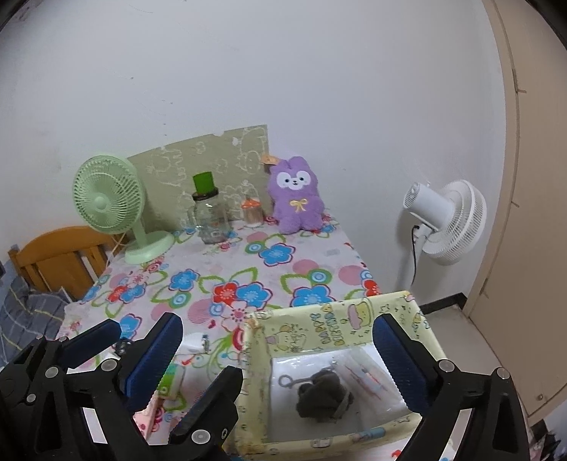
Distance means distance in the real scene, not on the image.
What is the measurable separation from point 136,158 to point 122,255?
31.7cm

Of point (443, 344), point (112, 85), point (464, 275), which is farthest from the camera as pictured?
point (464, 275)

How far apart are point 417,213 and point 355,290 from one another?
395 mm

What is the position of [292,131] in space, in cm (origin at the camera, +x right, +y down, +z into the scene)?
(2.8, -29.1, 64.7)

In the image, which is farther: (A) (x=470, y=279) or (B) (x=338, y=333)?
(A) (x=470, y=279)

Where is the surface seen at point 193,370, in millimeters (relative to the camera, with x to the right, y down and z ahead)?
(-130, 200, 277)

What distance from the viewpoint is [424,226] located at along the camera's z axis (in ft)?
2.112

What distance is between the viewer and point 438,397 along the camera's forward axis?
0.046 metres

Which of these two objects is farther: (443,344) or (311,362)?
(443,344)

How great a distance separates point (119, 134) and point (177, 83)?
0.814 ft

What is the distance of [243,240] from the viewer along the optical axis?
2.009 ft

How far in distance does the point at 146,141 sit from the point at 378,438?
2.690 feet

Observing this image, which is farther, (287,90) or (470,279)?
(470,279)

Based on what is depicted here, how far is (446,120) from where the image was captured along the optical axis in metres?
0.639

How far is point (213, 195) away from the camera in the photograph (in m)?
0.571

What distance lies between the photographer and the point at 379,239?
0.833 m

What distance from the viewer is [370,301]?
247 mm

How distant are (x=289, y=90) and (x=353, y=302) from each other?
596 millimetres

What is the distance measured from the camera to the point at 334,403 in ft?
0.615

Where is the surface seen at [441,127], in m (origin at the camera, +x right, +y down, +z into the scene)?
(0.573, -0.387, 0.653)

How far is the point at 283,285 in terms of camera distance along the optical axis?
0.436m

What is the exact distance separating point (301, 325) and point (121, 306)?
419 mm

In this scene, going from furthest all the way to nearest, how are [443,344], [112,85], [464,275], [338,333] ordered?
[464,275], [443,344], [112,85], [338,333]
